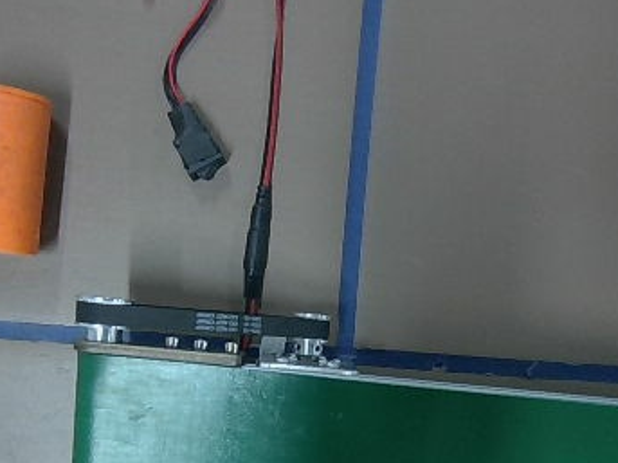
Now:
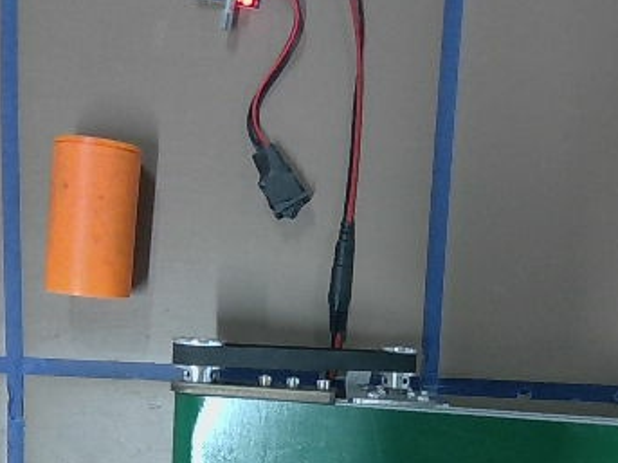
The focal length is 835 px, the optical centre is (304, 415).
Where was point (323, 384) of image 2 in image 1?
[231, 347]
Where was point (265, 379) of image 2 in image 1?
[172, 340]
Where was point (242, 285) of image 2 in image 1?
[156, 247]
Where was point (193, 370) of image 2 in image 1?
[97, 329]
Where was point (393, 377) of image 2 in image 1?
[305, 344]
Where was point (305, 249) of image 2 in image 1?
[221, 212]
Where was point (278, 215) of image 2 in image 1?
[193, 175]
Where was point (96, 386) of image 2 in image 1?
[2, 347]
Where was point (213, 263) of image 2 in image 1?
[126, 224]
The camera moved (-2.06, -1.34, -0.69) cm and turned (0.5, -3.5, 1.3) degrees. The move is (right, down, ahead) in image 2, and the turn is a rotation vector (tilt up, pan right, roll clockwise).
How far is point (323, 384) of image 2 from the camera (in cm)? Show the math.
Same point in image 1: (231, 347)
Lens distortion: small
With the camera's turn undone = (231, 347) rotated by (-0.5, 3.5, -1.3) degrees = (281, 356)
Shift in x = 281 - 323 = -42 px
Pixels from centre = 281 - 304 = -23 px
Depth = (focal length * move right - pixels from centre * move ahead) / shift = (835 * (-2.06) - (-23) * (-0.69)) / (-42) = (-1720.1 - 15.87) / (-42) = -1735.97 / (-42) = 41.3 cm
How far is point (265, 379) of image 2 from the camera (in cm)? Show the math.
Same point in image 1: (172, 340)
Lens distortion: small
With the camera's turn undone = (172, 340) rotated by (-0.5, 3.5, -1.3) degrees = (222, 350)
Shift in x = 222 - 265 = -43 px
Pixels from centre = 222 - 304 = -82 px
Depth = (focal length * move right - pixels from centre * move ahead) / shift = (835 * (-2.06) - (-82) * (-0.69)) / (-43) = (-1720.1 - 56.58) / (-43) = -1776.68 / (-43) = 41.3 cm
